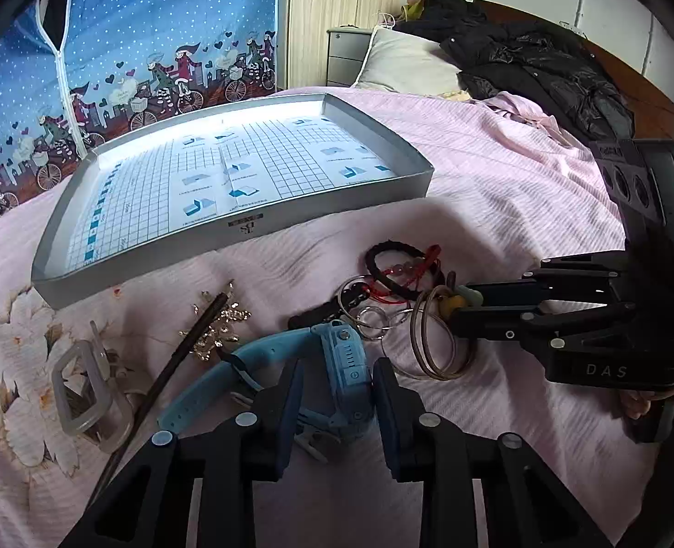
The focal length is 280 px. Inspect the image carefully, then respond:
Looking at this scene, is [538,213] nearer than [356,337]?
No

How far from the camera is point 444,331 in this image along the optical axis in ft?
0.506

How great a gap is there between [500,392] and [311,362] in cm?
10.6

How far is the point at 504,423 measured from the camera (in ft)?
0.372

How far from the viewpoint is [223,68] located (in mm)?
720

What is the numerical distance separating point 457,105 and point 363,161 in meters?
0.251

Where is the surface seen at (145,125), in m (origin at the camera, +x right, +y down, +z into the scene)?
(-0.609, -0.491, 0.658)

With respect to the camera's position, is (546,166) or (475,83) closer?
(546,166)

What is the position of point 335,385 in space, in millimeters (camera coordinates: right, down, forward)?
(-1, 45, 108)

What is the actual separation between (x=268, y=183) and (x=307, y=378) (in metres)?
0.177

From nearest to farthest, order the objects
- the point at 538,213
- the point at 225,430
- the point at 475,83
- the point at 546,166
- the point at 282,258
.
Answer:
1. the point at 225,430
2. the point at 282,258
3. the point at 538,213
4. the point at 546,166
5. the point at 475,83

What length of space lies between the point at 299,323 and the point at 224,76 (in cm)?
100.3

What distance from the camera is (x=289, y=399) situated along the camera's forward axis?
0.087 m

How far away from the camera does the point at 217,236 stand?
0.568 feet

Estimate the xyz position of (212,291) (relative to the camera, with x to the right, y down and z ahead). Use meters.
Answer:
(-0.078, 0.010, 0.165)

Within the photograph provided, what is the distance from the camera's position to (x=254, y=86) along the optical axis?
0.886m

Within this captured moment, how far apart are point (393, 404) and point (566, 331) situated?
8.9 cm

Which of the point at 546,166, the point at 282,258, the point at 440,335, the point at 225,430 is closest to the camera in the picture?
the point at 225,430

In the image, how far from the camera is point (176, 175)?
0.241 meters

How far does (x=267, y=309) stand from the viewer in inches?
6.27

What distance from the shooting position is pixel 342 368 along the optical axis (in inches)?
4.37

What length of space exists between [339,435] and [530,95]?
0.829 meters
